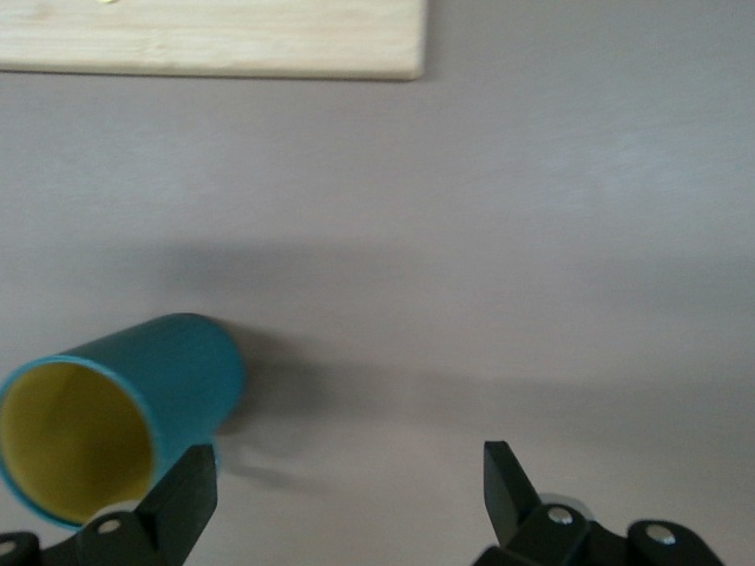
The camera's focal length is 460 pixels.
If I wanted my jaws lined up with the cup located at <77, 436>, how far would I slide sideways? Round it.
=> 0.14 m left.
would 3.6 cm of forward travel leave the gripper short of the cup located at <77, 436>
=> Yep.
